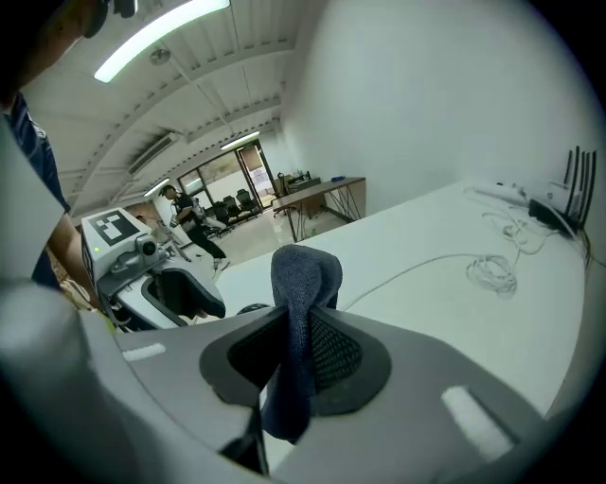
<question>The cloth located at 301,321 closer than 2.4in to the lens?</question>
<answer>nope</answer>
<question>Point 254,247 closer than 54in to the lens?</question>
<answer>nope</answer>
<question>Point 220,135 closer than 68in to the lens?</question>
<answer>nope</answer>
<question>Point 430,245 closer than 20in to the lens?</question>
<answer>yep</answer>
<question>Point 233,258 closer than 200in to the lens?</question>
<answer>yep</answer>
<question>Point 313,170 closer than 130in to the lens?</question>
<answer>yep</answer>
